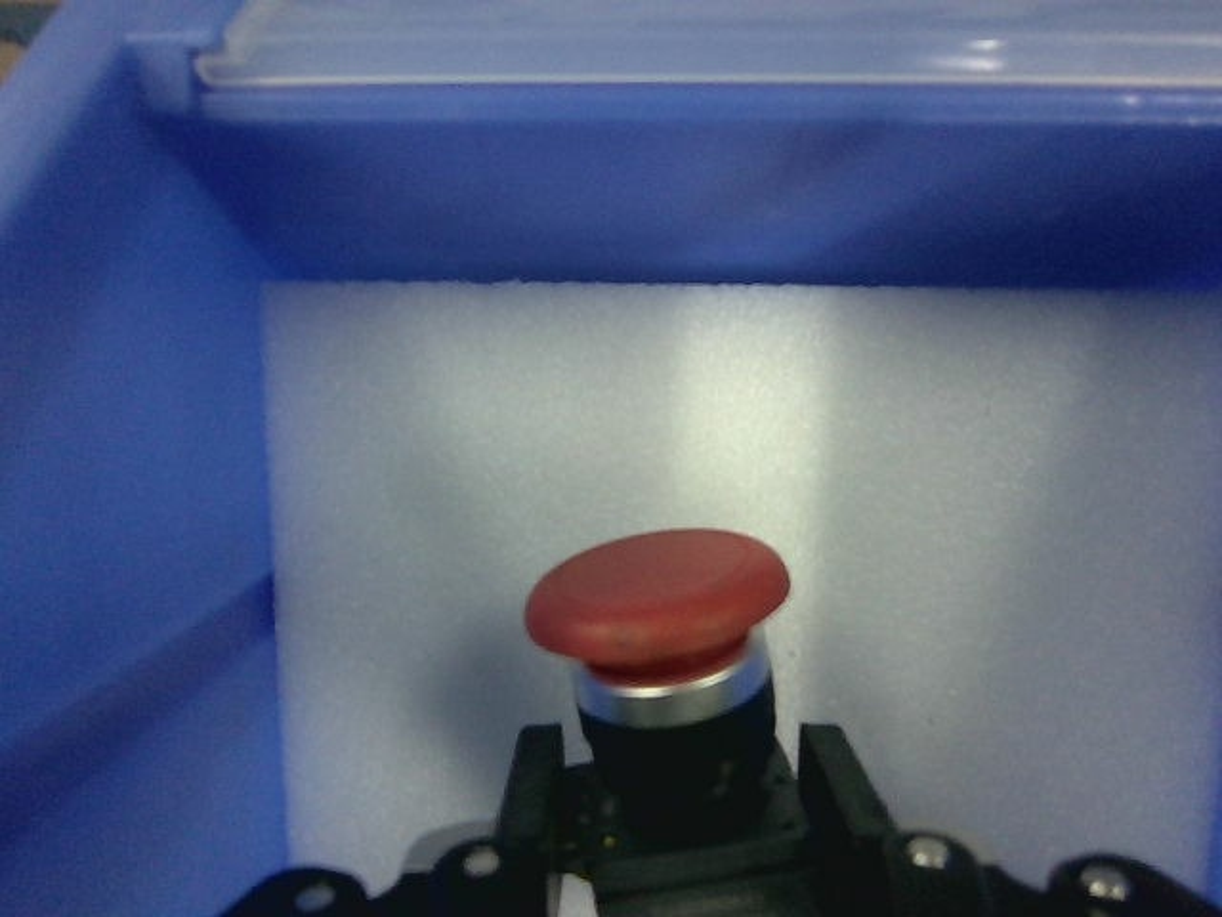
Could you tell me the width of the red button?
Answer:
Maybe 3.9 cm.
